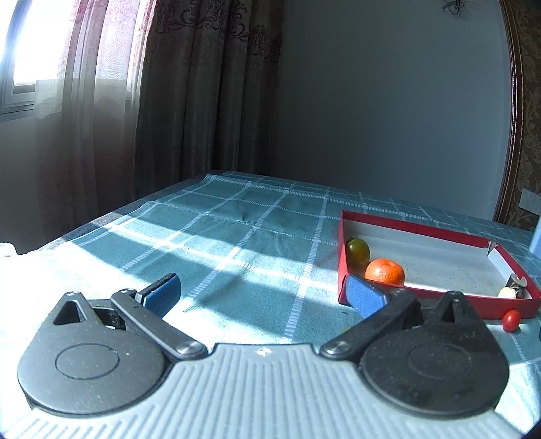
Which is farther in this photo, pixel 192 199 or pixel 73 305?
pixel 192 199

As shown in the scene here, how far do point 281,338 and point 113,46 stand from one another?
85.6 cm

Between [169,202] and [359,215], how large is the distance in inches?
12.83

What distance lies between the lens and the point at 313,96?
1183 millimetres

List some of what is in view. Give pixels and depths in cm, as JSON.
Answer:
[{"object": "tray", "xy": [406, 226], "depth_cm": 36.1}, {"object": "orange", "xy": [384, 275], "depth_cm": 22.3}]

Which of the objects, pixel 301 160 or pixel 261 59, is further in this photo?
pixel 301 160

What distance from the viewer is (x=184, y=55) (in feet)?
2.34

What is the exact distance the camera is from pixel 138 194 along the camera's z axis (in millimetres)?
741

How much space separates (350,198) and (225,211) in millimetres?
318

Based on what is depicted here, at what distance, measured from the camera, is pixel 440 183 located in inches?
38.34

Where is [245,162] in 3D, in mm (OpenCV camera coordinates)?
(-94, -255, 1224)

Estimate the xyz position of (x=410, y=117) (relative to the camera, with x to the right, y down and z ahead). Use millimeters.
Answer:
(679, -454, 975)

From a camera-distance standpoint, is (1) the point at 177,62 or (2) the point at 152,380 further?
(1) the point at 177,62

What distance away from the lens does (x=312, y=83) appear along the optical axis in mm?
1164

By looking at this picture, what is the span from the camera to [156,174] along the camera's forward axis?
0.85 metres

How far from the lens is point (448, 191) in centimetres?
96.1

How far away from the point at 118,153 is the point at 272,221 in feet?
1.90

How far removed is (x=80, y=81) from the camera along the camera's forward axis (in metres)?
0.49
